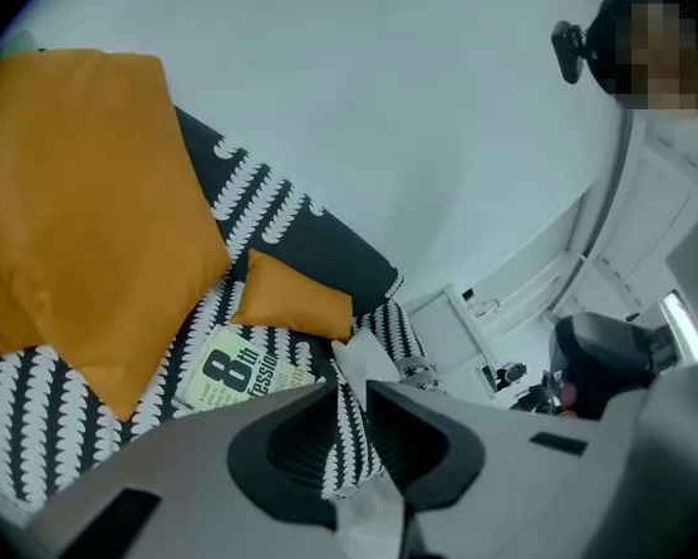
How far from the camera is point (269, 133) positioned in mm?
365

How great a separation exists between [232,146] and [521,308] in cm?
356.6

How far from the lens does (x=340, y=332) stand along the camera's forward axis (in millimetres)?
569

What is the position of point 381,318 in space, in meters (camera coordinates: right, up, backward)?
(0.134, -0.163, -0.773)

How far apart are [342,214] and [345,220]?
26mm

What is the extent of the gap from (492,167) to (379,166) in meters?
0.466

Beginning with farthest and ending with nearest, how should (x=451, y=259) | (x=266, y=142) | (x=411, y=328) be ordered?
(x=451, y=259), (x=411, y=328), (x=266, y=142)

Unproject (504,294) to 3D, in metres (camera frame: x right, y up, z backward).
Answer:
(1.795, -0.155, -1.815)

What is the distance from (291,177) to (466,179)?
1.919 ft

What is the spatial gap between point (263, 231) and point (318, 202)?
17.5cm

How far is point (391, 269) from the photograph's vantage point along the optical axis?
74.6 cm

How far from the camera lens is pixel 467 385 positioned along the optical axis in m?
0.825

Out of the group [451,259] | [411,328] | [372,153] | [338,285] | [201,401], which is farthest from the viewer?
[451,259]

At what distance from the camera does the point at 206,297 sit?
39.0 cm

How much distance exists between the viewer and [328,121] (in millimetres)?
381

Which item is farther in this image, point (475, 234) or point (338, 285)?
point (475, 234)

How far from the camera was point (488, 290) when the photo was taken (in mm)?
1602

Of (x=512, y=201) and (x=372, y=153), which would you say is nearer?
(x=372, y=153)

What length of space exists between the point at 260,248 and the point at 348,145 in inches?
13.62

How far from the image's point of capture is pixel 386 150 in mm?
462

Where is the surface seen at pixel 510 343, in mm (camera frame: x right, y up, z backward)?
(3562, -1380, -3258)

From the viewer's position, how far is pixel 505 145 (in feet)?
1.611

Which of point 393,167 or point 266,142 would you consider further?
point 393,167
